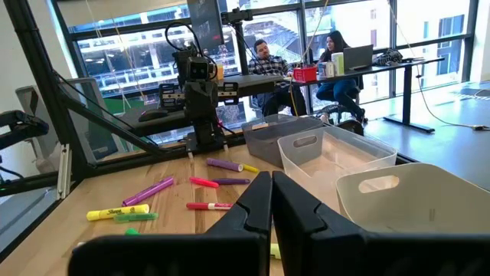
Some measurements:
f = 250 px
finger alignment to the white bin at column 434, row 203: 23 cm to the right; 14 cm down
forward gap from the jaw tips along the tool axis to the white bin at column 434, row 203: 18 cm
